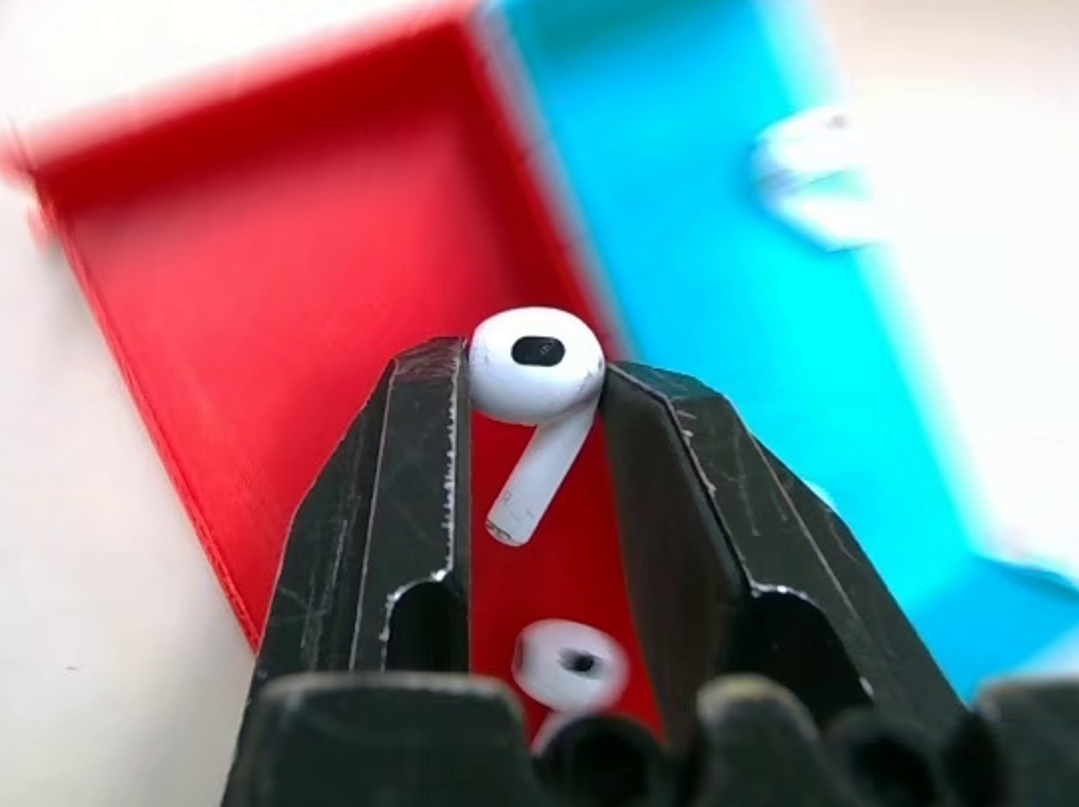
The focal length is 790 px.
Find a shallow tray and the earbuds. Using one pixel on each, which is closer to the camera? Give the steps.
Shallow tray: pixel (284, 351), depth ≈ 13.9 cm
Earbuds: pixel (529, 387), depth ≈ 9.6 cm
Compare the depths: 9.6 < 13.9
Closer: earbuds
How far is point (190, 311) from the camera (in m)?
0.136
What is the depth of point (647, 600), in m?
0.078
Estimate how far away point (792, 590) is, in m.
0.061
